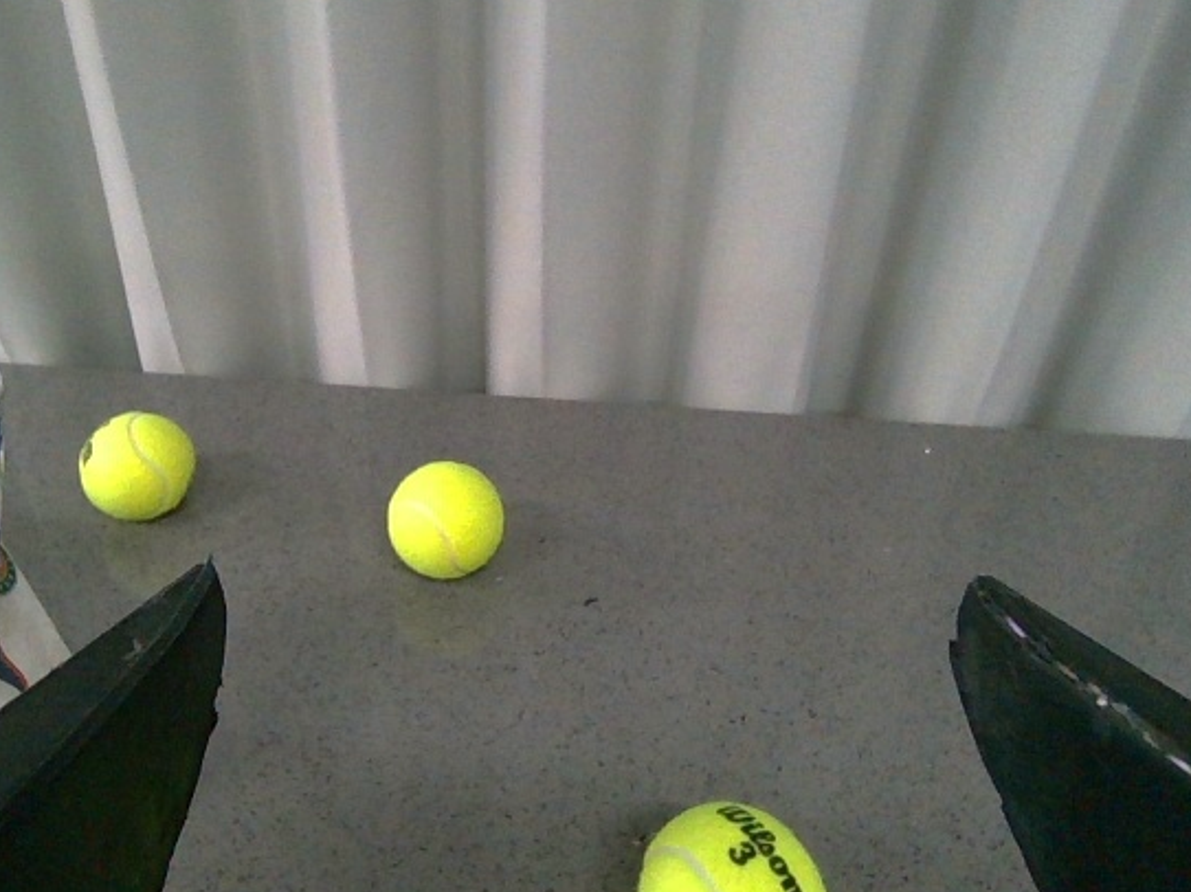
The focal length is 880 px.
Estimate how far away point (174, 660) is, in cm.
8.6
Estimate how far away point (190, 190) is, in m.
0.670
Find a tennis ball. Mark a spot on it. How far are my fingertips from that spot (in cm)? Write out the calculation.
Where the fingertips would meet: at (572, 596), depth ≈ 10.0 cm
Tennis ball: at (139, 455), depth ≈ 53.9 cm
Ahead = object depth - fingertip depth = 53.9 - 10.0 = 43.9 cm
Right of the fingertips ≈ -23.3 cm
Down from the fingertips ≈ 1.2 cm
Straight-line distance = sqrt(ahead^2 + right^2 + down^2) = sqrt(43.9^2 + (-23.3)^2 + 1.2^2) = 49.7 cm
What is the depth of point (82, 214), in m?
0.711
